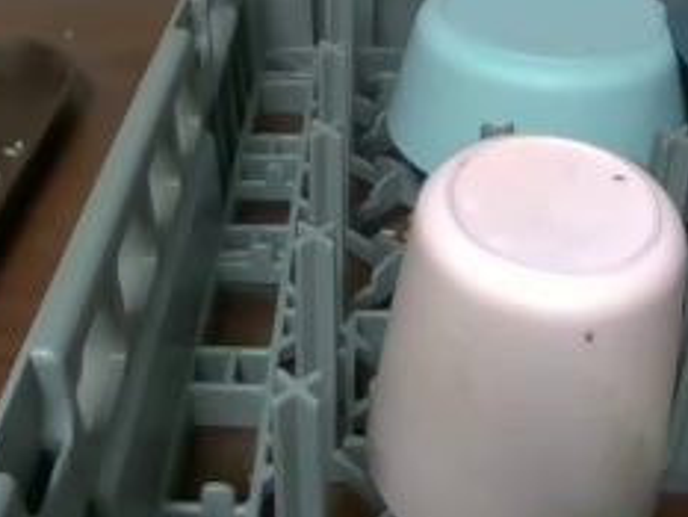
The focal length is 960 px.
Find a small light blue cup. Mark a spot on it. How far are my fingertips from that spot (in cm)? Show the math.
Where the fingertips would meet: at (325, 475), depth: about 9.5 cm
Small light blue cup: at (544, 57), depth: about 32.2 cm
Forward = object depth - fingertip depth = 32.2 - 9.5 = 22.7 cm
Right of the fingertips: about 7.3 cm
Down from the fingertips: about -5.7 cm
Straight-line distance = sqrt(forward^2 + right^2 + down^2) = sqrt(22.7^2 + 7.3^2 + (-5.7)^2) = 24.5 cm
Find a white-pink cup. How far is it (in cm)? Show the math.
Location: (530, 350)
Opposite edges: (388, 338), (675, 376)
Size in the image = sqrt((675 - 388)^2 + (376 - 338)^2) = 290 px
Actual size: about 6.1 cm
Depth = focal length * actual size / size in the image = 960 * 6.1 / 290 = 20.2 cm
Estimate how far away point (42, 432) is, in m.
0.202
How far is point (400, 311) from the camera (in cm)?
21.3
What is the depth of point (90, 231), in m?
0.236
